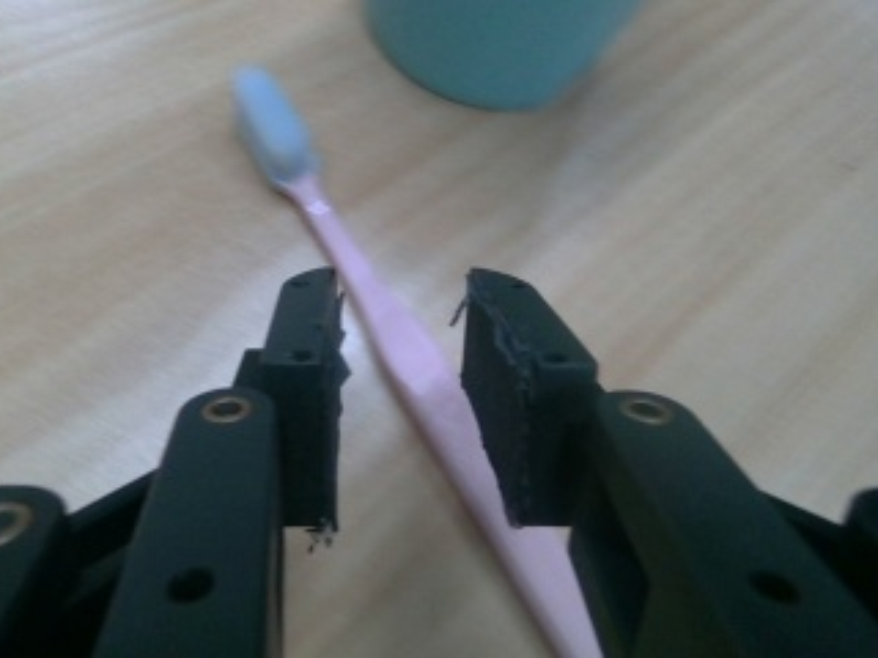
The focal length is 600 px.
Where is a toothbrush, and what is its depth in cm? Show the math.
Position in the image: (426, 382)
Edges: (391, 379), (440, 349)
Size in pixels = √((440 − 391)² + (379 − 349)²) = 57 px
True size ≈ 1.4 cm
Depth = focal length × true size / size in pixels = 600 × 1.4 / 57 = 14.7 cm
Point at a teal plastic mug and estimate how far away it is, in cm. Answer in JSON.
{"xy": [495, 53], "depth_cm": 14.6}
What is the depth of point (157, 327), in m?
0.131
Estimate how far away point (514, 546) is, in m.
0.124
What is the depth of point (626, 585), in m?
0.069
